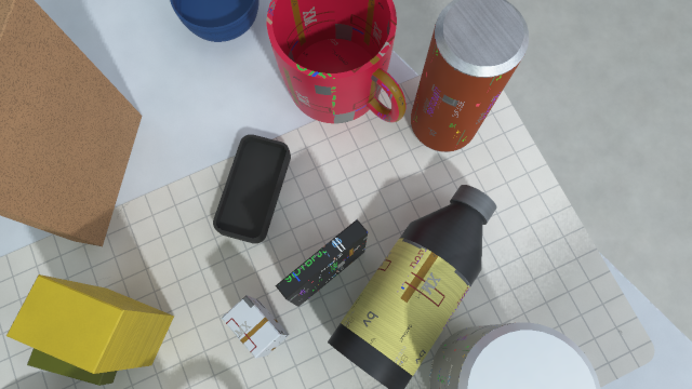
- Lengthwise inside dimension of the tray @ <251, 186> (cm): 7.5
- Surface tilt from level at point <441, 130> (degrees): 90
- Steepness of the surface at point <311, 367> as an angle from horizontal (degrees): 0
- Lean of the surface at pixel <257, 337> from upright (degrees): 90
